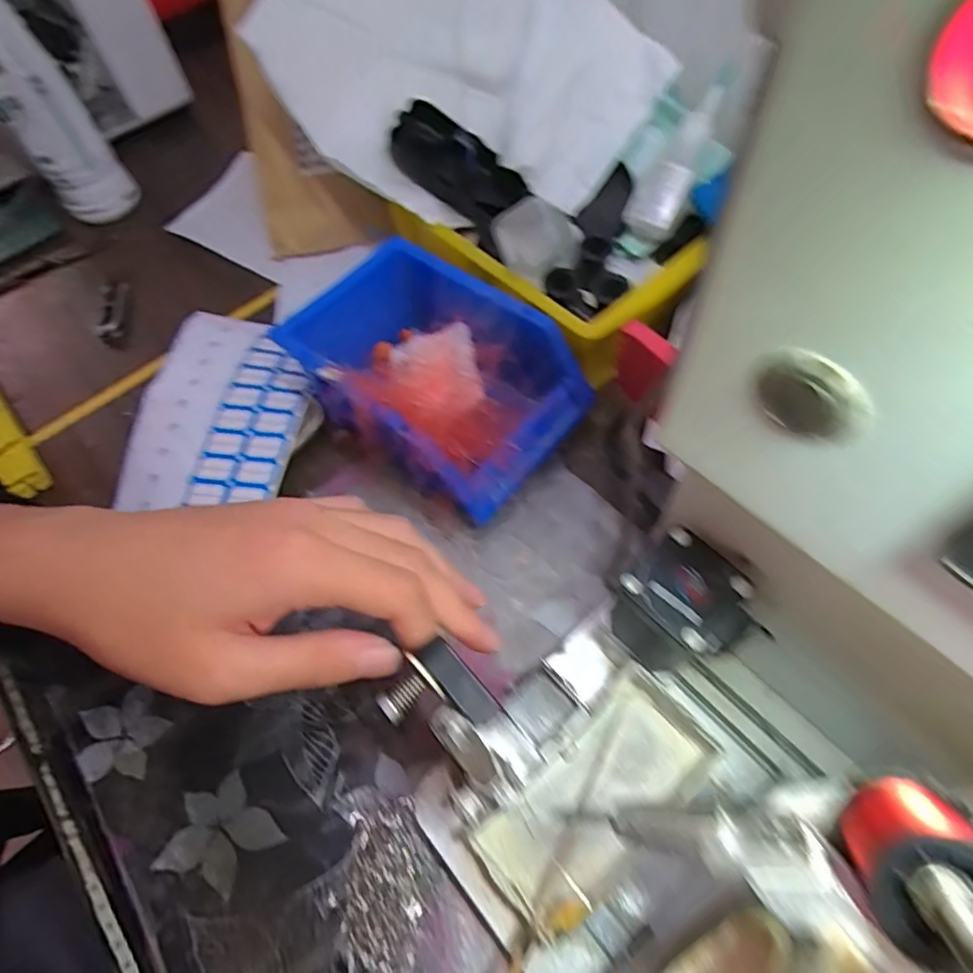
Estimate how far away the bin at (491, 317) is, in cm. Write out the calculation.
Endpoints: (327, 289), (552, 452)
Actual size ≈ 18.7 cm
Size in pixels = √((552 - 327)² + (452 - 289)²) = 278 px
Focal length ≈ 560 px
Distance from the camera = focal length × actual size / size in pixels = 560 × 18.7 / 278 = 37.7 cm
